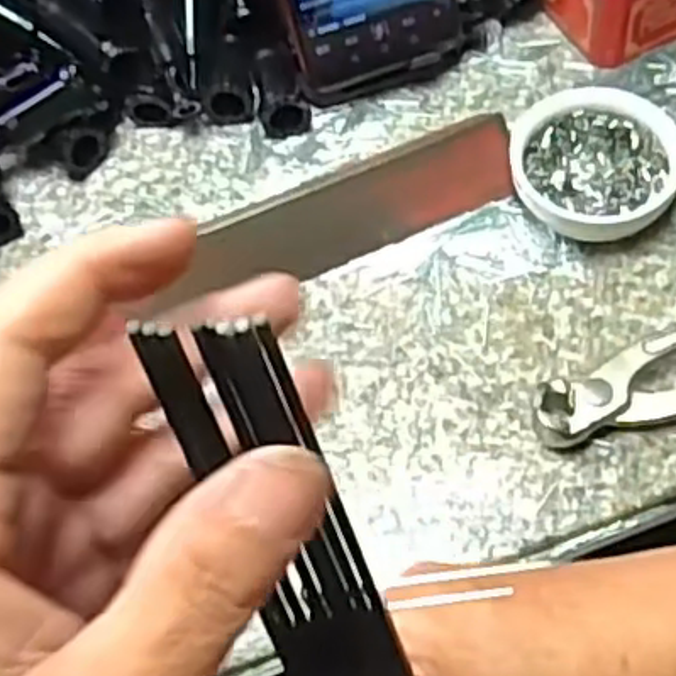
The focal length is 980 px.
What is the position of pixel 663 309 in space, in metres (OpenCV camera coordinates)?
(0.136, -0.012, 0.399)

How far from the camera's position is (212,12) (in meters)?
0.49

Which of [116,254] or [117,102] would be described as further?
[117,102]

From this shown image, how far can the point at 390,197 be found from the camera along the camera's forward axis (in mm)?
433

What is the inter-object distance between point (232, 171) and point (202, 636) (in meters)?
0.34

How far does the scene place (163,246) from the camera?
0.19 meters

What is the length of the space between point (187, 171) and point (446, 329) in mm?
153

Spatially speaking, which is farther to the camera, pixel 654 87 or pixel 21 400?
pixel 654 87

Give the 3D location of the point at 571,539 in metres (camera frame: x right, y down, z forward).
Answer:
(0.087, 0.075, 0.360)

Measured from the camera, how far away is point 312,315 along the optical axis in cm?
42.0

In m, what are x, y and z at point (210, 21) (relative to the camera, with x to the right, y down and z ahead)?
(-0.062, -0.157, 0.489)

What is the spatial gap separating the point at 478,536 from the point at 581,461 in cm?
5.0

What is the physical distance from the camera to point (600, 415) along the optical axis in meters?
0.37

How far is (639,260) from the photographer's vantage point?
0.41 m

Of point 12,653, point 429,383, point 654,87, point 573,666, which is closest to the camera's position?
point 12,653

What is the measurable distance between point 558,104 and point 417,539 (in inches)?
7.99

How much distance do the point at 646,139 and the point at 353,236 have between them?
137 millimetres

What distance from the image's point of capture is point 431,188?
1.427ft

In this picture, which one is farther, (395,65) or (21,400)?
(395,65)

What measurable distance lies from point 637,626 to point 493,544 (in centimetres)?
11.1

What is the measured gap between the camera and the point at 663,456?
0.37 meters

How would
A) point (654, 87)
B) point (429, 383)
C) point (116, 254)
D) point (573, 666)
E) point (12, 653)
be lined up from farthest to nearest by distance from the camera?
point (654, 87) → point (429, 383) → point (573, 666) → point (116, 254) → point (12, 653)

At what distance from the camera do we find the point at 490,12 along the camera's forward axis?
0.48 m
